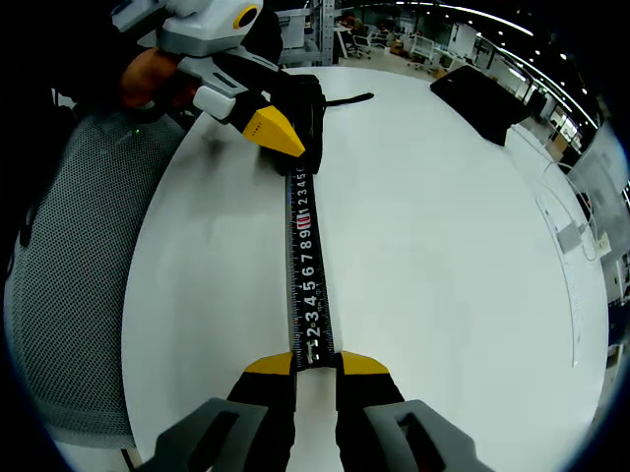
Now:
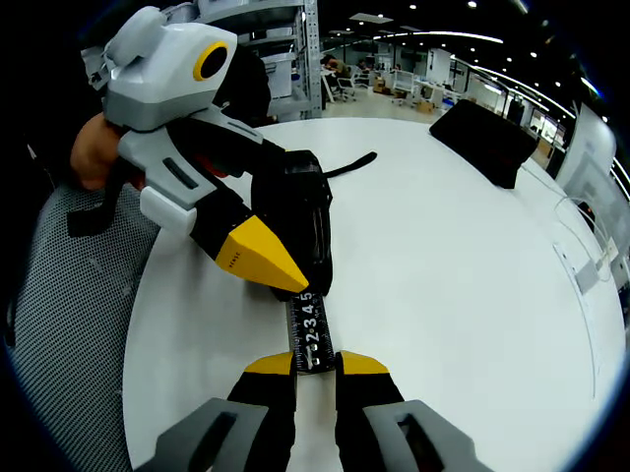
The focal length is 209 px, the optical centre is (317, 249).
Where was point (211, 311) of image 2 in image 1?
[221, 191]
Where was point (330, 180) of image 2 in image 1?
[329, 108]
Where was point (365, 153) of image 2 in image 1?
[363, 93]
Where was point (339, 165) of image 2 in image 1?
[338, 98]
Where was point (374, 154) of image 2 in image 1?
[371, 95]
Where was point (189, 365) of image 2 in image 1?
[196, 233]
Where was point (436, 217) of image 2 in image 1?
[417, 143]
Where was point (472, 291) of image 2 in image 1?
[443, 198]
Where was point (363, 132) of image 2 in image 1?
[366, 79]
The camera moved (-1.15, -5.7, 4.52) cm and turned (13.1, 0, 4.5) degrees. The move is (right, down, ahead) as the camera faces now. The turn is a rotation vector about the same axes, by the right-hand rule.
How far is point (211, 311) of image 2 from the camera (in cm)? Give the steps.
Match in image 1: (221, 191)
Lens distortion: too large to triangulate
Estimated depth ≈ 15.0 cm
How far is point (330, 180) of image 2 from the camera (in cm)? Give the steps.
Match in image 1: (329, 108)
Lens distortion: too large to triangulate
Estimated depth ≈ 25.1 cm
